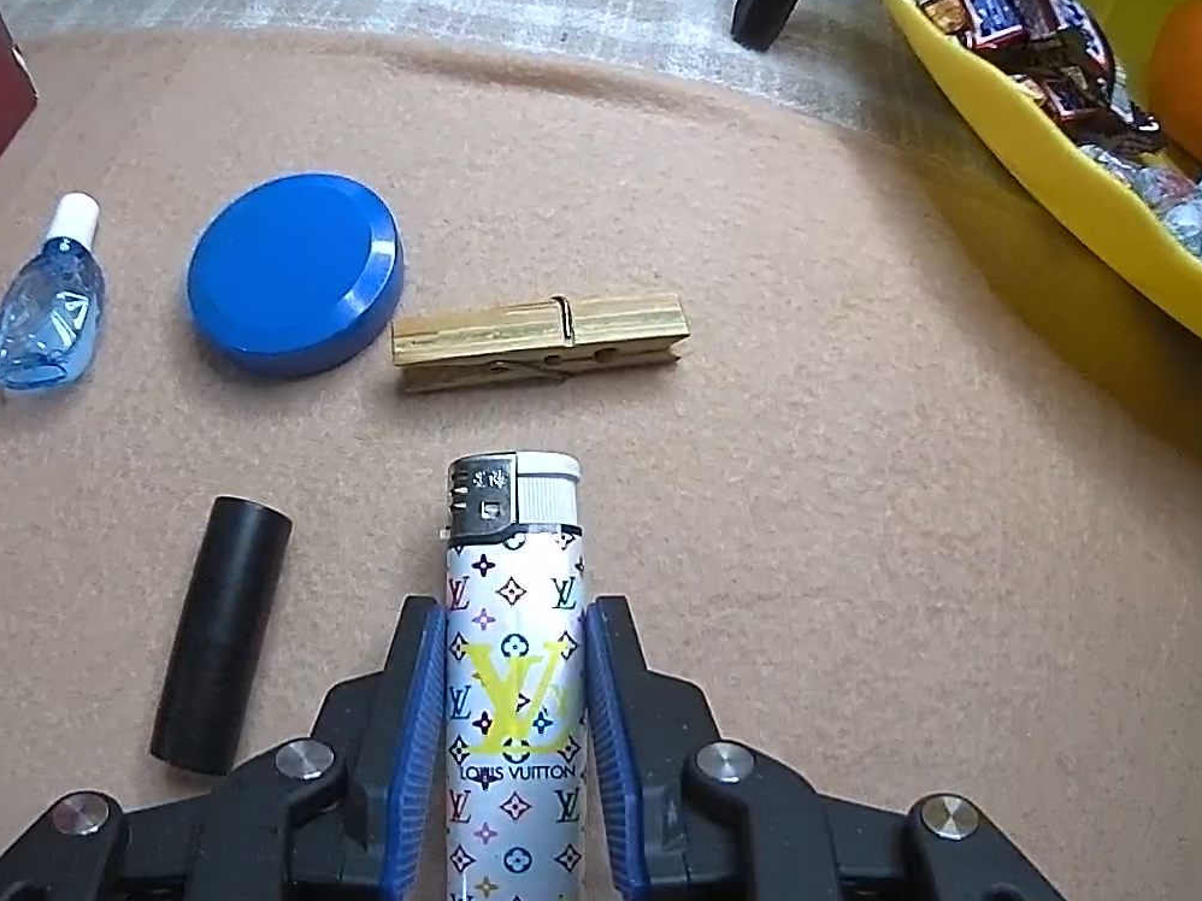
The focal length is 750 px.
Question: Could you work out how the patterned lighter at 512,724 must move to reach the small blue bottle at 51,311, in terms of the camera's left/right, up/down and forward/back?
Answer: left: 111 mm / up: 74 mm / forward: 43 mm

Question: Judging by the photo, is the wooden clip at 559,337 more to the left or more to the right than the small blue bottle at 51,311?
Answer: right

Question: To get the patterned lighter at 512,724 to the wooden clip at 559,337, which way does it have to go in the frame: down or up?
Answer: up

Question: is the wooden clip at 559,337 less than 30 mm across
Return a boolean.
Answer: true

